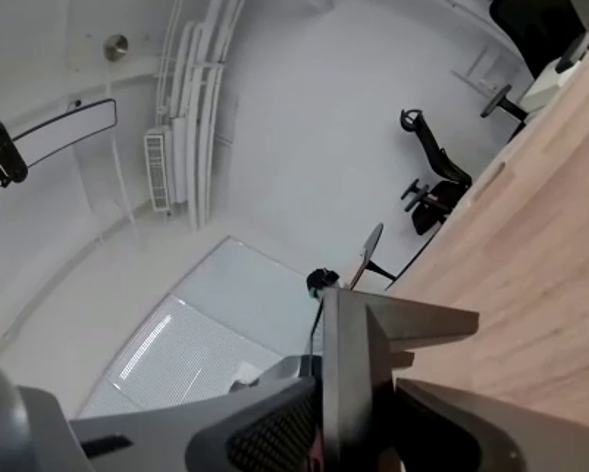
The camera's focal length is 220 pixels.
1. Is the surface at 146,278 more than 2 m from where the picture was taken? Return a boolean.
True
2. Identify the one closer to the camera: the surface at 532,184 or the surface at 232,99.
The surface at 532,184.
3. Depth difference? the surface at 351,183 vs. the surface at 417,219.
0.52 m.
4. What's the camera's distance to the surface at 445,146?
1.68 m.
5. Guess how far the surface at 243,188 is from the lens.
3.01 m.
6. distance from the surface at 146,278 to the surface at 351,183?
2.55 m.
